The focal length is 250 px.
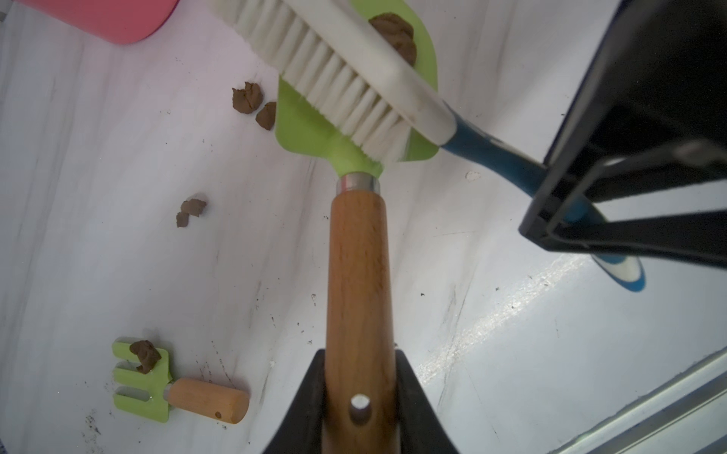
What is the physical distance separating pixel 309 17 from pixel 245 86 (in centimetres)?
19.8

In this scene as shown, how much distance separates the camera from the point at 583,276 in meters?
0.175

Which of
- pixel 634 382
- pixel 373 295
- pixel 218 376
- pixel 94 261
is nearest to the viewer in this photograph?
pixel 373 295

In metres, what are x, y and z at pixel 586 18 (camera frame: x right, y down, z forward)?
(0.149, -0.125, 0.167)

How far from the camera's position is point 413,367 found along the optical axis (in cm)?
20.5

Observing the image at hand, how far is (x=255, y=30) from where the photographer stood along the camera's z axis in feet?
0.239

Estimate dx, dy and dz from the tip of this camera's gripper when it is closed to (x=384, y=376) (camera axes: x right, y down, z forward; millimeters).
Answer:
(7, -8, -21)

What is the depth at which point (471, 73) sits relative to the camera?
0.610 ft

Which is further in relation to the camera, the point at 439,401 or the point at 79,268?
the point at 79,268

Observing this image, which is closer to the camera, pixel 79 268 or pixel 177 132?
pixel 177 132

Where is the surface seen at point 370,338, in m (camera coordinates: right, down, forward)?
(0.003, 0.033, 0.078)

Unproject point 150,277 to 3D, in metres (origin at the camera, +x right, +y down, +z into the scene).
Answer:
(-0.222, 0.055, 0.270)

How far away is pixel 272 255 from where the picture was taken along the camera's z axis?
23.4cm

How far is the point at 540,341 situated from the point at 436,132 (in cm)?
18.3

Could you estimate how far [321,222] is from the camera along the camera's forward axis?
221 millimetres

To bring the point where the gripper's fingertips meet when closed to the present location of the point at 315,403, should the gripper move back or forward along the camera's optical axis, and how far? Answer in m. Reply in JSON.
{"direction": "back", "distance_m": 0.027}

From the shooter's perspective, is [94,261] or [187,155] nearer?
[187,155]

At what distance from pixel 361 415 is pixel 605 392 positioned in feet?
0.675

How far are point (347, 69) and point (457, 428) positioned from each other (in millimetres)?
242

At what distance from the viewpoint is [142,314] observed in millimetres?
275

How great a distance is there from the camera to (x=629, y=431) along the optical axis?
17.1cm

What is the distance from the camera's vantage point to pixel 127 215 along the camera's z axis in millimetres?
275

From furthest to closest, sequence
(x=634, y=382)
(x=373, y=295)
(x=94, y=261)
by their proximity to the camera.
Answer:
(x=94, y=261)
(x=634, y=382)
(x=373, y=295)

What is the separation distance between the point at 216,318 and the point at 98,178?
0.674 feet

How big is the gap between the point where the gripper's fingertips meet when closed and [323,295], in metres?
0.132

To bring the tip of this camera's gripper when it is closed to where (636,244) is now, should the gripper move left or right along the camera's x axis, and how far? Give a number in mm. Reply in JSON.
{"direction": "right", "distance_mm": 83}

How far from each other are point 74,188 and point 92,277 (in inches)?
3.90
